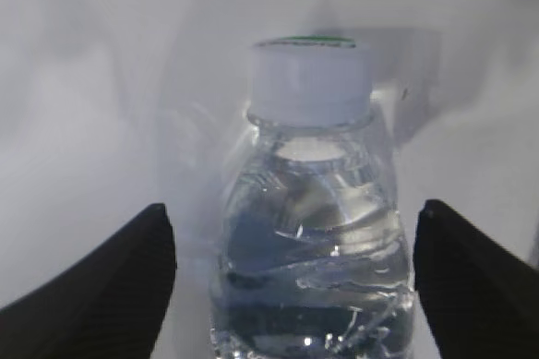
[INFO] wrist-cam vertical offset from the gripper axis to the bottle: Down 4.1 cm.
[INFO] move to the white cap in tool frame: Right 0.7 cm, up 2.5 cm and forward 3.8 cm.
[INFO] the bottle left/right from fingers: Right 0.7 cm.
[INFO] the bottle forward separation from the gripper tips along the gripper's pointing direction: 2.0 cm.
